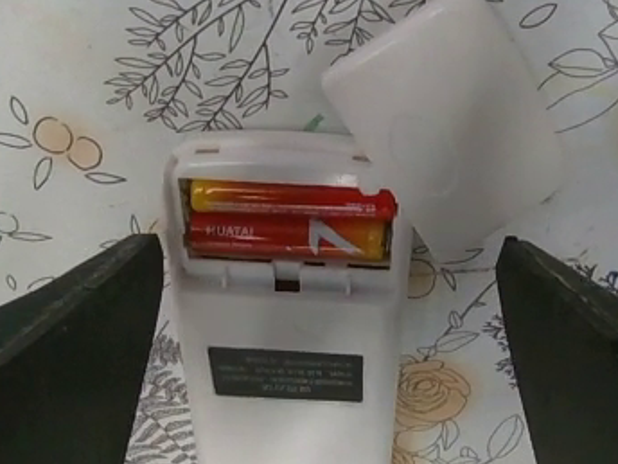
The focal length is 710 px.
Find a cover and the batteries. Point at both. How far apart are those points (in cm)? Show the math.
Cover: at (444, 116), depth ≈ 14.2 cm
Batteries: at (291, 229), depth ≈ 15.2 cm
Gap in the image plane ≈ 3.9 cm
Depth gap = 15.2 − 14.2 = 1.0 cm
Total distance = √(gap in the image plane² + depth gap²) = √(3.9² + 1.0²) = 4.0 cm
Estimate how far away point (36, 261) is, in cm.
18.1
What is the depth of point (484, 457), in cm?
21.0
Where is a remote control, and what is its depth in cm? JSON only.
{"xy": [282, 421], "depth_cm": 17.9}
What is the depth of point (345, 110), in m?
0.143
